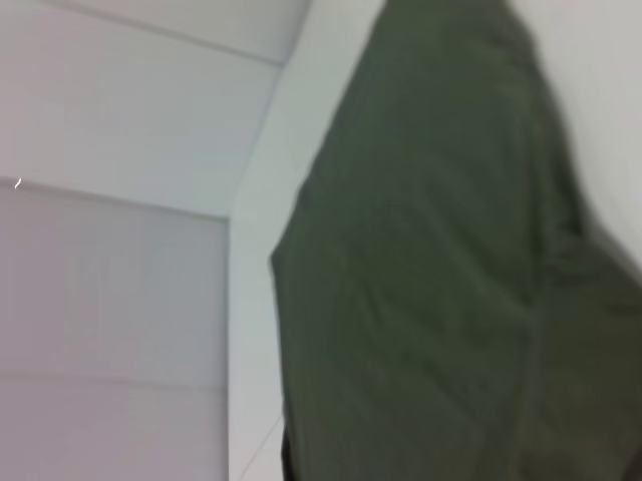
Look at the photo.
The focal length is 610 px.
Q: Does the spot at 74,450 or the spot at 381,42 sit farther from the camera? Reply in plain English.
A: Of the spot at 74,450 and the spot at 381,42, the one farther from the camera is the spot at 74,450.
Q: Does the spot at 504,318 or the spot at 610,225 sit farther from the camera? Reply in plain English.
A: Of the spot at 504,318 and the spot at 610,225, the one farther from the camera is the spot at 504,318.
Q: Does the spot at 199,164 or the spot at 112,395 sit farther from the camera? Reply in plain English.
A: Of the spot at 199,164 and the spot at 112,395, the one farther from the camera is the spot at 199,164.
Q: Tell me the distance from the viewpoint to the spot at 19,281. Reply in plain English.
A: Relative to the camera, the spot at 19,281 sits at a depth of 106.1 centimetres.
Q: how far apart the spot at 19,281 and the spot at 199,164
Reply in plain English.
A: The distance from the spot at 19,281 to the spot at 199,164 is 38.3 centimetres.
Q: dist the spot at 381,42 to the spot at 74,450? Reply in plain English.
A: Measured point to point, the spot at 381,42 and the spot at 74,450 are 74.7 centimetres apart.
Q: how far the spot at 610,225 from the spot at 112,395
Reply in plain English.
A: Measured in 3D, the distance from the spot at 610,225 to the spot at 112,395 is 89.9 centimetres.
